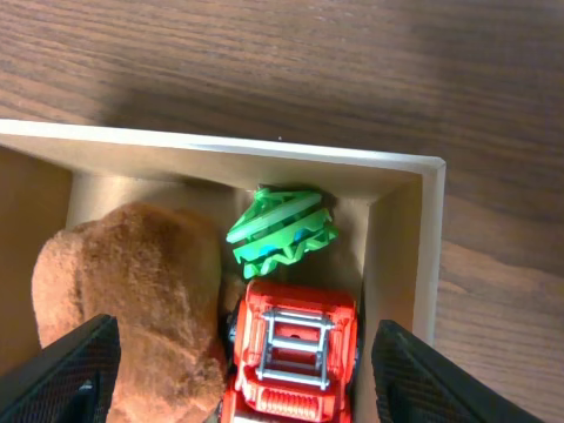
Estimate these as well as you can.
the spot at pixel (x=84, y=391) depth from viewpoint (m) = 0.076
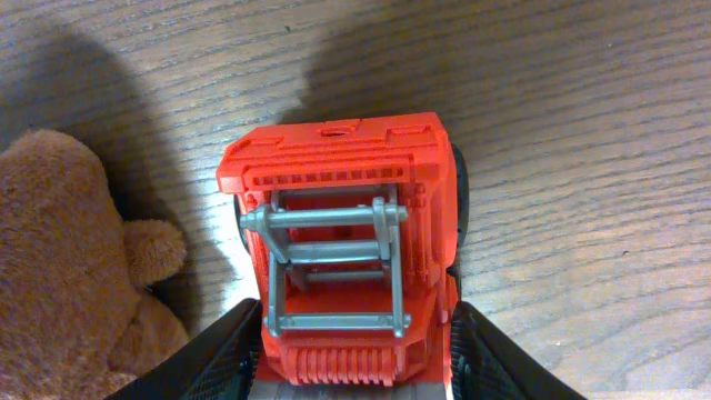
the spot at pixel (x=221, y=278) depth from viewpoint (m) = 0.144
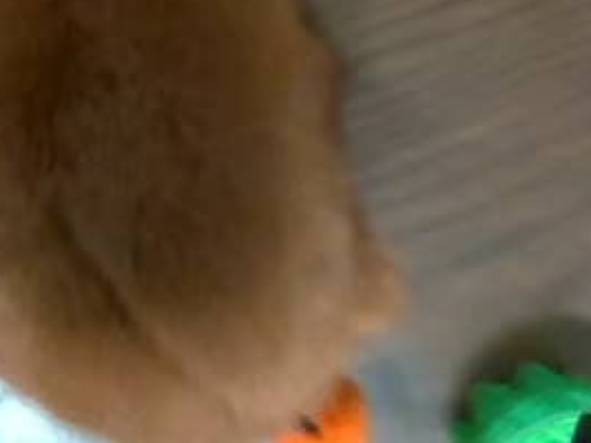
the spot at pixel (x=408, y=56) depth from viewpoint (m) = 0.177
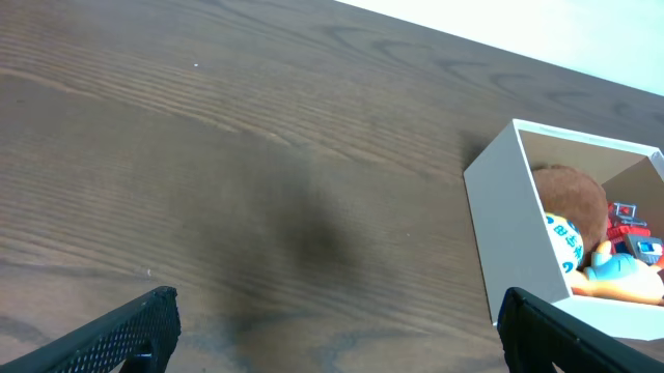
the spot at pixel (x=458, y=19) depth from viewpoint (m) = 0.582
